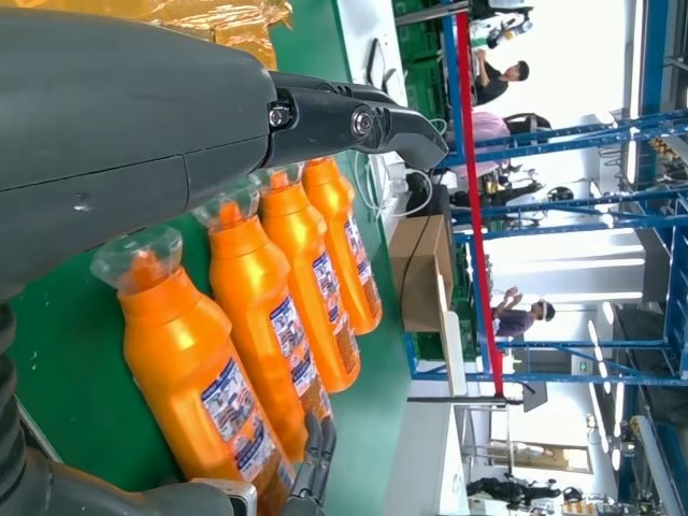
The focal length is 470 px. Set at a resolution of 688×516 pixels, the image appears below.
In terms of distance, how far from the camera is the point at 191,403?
1.071 feet

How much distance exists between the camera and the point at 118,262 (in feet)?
0.945

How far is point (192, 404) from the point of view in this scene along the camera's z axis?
0.327 m

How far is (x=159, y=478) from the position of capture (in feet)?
1.166
